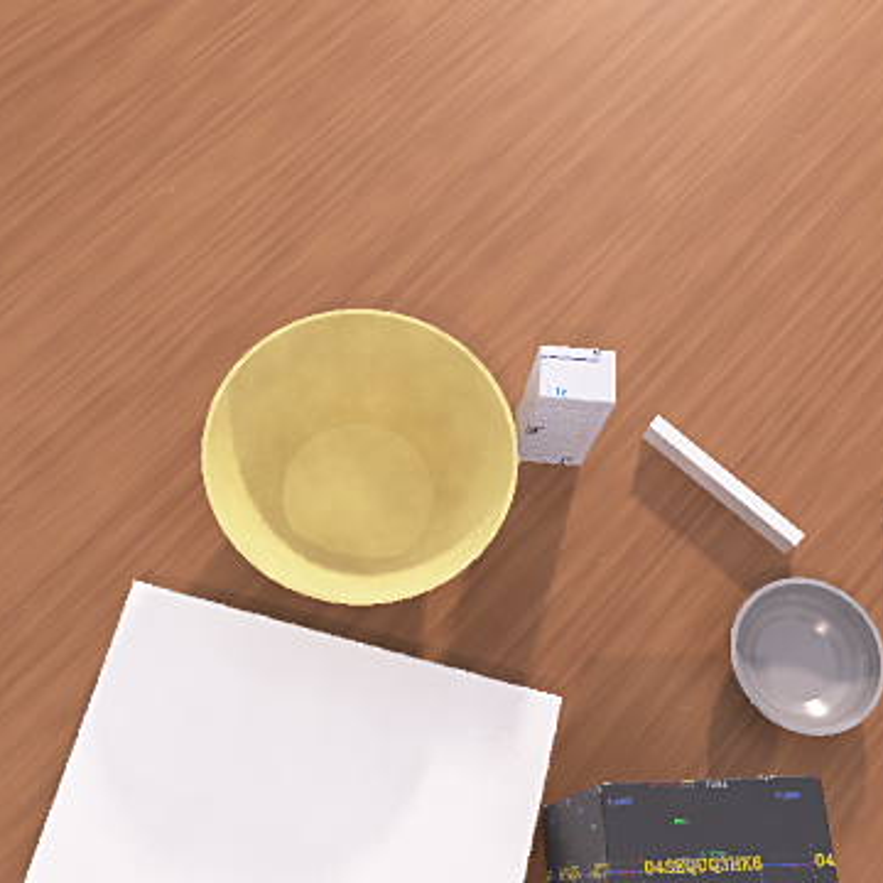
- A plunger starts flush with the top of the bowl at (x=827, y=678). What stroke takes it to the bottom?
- ~2 cm
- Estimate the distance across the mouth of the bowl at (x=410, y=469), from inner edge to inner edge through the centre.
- ~16 cm
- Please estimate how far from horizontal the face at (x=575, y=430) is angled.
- ~90 degrees
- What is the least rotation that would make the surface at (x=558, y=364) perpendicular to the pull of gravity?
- ~0 degrees
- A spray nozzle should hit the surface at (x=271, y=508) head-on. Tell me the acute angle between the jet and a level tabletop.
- ~31 degrees
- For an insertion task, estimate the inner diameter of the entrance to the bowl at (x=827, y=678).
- ~8 cm
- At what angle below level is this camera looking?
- ~68 degrees
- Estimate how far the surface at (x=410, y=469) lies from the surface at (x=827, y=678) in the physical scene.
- ~27 cm
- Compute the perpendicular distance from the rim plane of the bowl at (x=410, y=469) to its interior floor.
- ~7 cm
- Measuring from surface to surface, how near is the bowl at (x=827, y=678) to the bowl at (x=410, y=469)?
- ~15 cm
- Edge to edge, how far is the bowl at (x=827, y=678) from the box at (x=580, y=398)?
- ~12 cm
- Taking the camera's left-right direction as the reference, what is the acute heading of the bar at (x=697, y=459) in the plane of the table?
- ~42 degrees
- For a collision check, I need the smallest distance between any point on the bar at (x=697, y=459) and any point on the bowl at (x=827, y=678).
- ~2 cm
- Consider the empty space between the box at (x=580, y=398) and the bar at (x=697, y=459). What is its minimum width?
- ~4 cm
